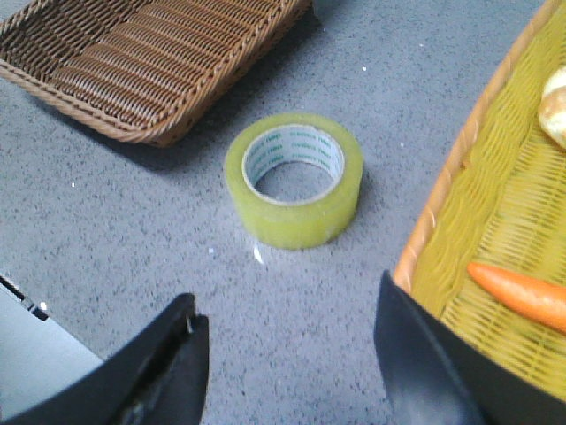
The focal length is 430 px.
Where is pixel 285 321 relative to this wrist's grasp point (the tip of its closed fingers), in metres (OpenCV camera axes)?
(0.001, 0.057, 0.209)

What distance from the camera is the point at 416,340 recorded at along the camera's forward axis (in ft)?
0.28

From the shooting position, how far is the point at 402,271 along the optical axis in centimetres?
26.5

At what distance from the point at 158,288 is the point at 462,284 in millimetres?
230

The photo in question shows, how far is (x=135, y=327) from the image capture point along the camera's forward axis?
332mm

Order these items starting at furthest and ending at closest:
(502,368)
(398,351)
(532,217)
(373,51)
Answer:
(373,51)
(532,217)
(398,351)
(502,368)

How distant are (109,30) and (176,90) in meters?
0.14

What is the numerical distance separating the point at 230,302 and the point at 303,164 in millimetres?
146

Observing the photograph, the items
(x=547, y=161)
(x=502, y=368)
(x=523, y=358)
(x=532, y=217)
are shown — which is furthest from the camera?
(x=547, y=161)

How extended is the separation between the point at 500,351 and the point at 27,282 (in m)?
0.36

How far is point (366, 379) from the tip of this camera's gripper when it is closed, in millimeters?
212

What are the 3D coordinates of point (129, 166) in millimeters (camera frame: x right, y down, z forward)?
(-144, -34, 417)

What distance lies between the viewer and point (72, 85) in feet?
1.53

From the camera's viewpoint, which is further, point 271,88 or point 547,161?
point 271,88

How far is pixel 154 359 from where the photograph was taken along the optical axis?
0.08m

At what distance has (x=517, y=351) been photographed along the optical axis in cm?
29.0

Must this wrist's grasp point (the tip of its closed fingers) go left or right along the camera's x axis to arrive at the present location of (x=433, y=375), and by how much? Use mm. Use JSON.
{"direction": "right", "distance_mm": 24}

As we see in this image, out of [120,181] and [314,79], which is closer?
[120,181]

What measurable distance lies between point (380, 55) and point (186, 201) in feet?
0.87

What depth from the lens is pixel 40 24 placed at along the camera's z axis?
46.4cm

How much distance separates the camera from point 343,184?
332 millimetres

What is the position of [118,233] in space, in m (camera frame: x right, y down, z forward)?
(-0.140, 0.027, 0.378)

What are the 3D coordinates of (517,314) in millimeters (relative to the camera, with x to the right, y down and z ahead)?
(164, 77, 303)

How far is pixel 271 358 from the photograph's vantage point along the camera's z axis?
312 mm

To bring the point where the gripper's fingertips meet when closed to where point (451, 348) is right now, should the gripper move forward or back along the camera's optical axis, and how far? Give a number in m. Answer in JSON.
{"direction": "back", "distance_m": 0.035}

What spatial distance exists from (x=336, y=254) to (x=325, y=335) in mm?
66

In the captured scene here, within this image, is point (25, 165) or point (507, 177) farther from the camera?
point (25, 165)
